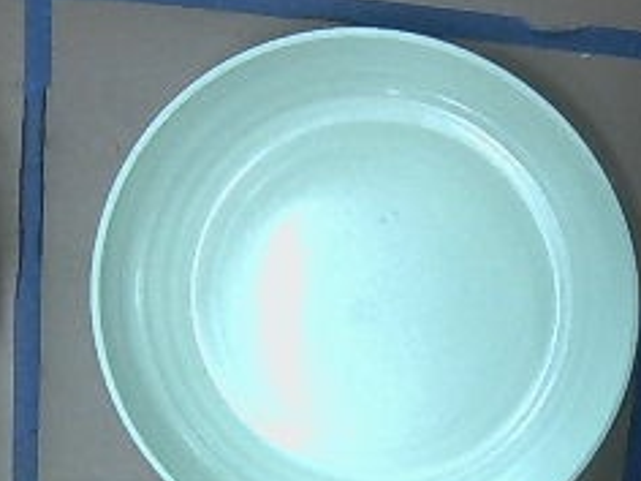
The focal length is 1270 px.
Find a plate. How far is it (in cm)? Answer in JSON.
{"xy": [362, 300], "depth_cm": 47.2}
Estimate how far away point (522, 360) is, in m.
0.478
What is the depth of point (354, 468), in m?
0.488
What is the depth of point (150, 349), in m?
0.467
